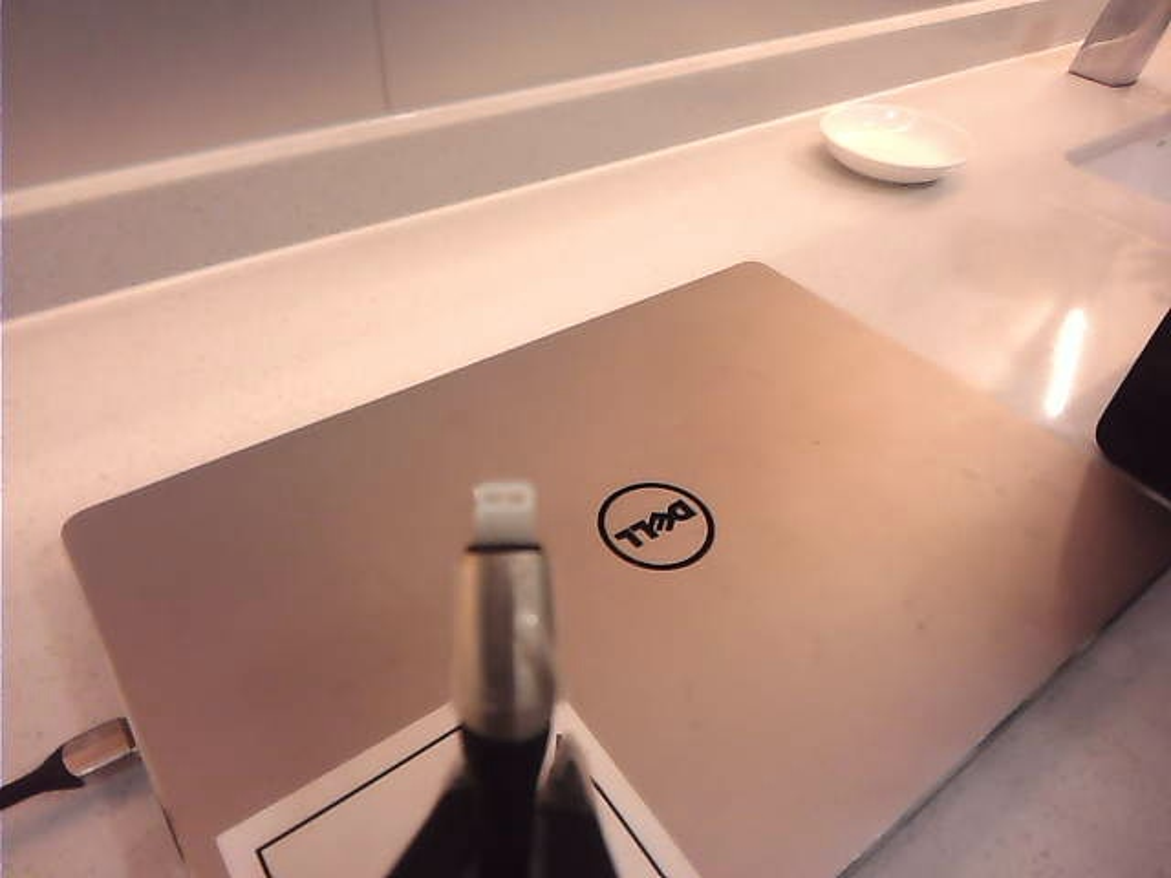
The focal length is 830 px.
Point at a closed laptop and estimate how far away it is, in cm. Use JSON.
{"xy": [732, 624], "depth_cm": 25.5}
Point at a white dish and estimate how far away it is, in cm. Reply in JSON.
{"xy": [895, 139], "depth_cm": 58.7}
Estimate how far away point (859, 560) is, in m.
0.28
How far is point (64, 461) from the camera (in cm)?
32.0
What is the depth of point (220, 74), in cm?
38.9
